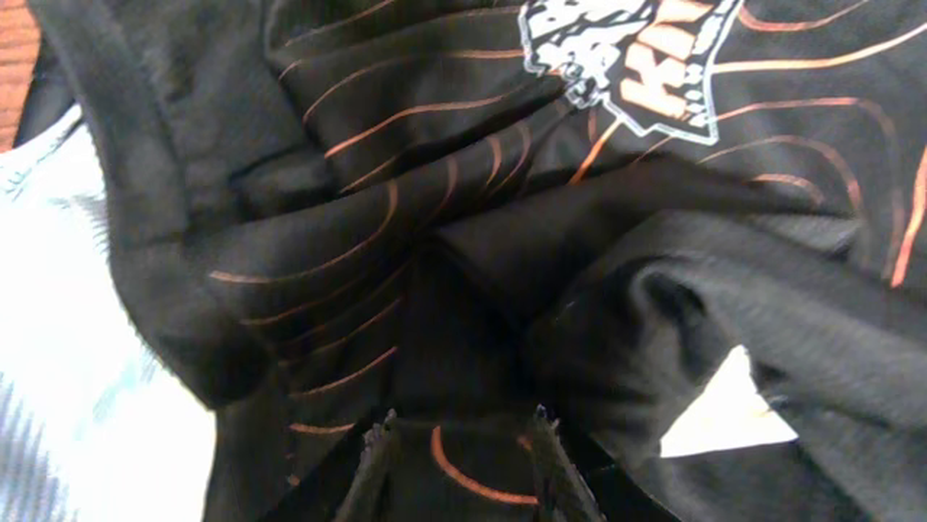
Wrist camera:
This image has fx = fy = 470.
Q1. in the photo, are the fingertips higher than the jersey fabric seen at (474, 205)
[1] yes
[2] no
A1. 2

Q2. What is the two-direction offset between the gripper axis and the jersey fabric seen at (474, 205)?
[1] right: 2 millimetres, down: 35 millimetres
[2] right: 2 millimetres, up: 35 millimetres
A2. 2

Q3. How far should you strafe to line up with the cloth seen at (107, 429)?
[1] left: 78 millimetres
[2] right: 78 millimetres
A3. 1

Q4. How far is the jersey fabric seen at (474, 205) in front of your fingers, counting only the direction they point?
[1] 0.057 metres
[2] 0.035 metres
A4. 2

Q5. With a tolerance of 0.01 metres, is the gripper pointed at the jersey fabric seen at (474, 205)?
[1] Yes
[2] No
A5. 2

